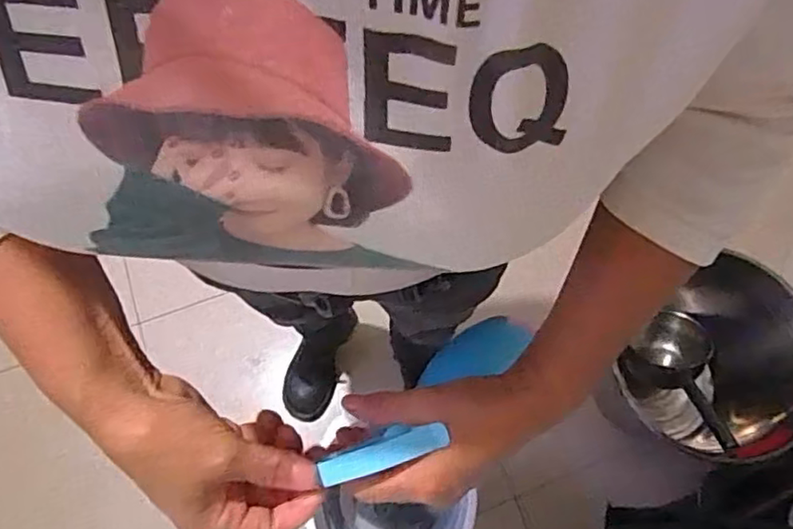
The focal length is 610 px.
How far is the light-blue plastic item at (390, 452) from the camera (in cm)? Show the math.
Opposite edges: (317, 476), (446, 427)
Physical size ≈ 7.8 cm
Size in pixels = √((446 - 317)² + (476 - 427)²) = 138 px
Depth = focal length · physical size / size in pixels = 610 · 7.8 / 138 = 34.5 cm
